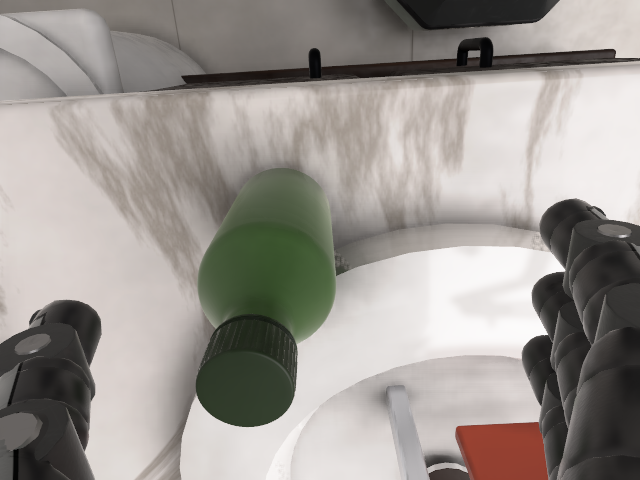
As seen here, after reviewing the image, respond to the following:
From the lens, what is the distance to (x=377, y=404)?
34.0 centimetres

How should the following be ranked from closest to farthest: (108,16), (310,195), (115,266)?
(310,195) → (115,266) → (108,16)

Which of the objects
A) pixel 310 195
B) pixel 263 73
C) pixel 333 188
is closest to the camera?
pixel 310 195

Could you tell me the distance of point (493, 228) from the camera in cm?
30.5

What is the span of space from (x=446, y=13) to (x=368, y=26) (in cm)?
24.6

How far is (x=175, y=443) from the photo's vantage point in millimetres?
400

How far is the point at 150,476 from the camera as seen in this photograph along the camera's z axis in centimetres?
41.7

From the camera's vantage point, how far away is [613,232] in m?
0.096

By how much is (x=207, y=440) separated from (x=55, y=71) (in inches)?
19.78

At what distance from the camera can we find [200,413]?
324 millimetres

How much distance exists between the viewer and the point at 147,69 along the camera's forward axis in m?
0.747

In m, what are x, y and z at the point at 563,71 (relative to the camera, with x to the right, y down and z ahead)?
(0.157, -0.109, 0.278)

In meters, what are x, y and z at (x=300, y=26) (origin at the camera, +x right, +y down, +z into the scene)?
(-0.045, -0.497, 1.004)

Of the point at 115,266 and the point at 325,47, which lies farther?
the point at 325,47

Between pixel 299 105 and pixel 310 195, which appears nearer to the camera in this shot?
pixel 310 195

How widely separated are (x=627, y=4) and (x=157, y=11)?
108.0cm

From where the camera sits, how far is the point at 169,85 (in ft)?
2.566

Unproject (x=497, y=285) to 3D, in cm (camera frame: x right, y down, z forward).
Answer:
(11.3, 2.9, 27.4)

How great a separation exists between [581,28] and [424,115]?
995 millimetres

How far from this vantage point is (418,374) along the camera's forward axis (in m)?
0.328

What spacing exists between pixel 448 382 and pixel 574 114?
0.210 m

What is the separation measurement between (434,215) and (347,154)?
0.078 metres

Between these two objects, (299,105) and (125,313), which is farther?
(125,313)
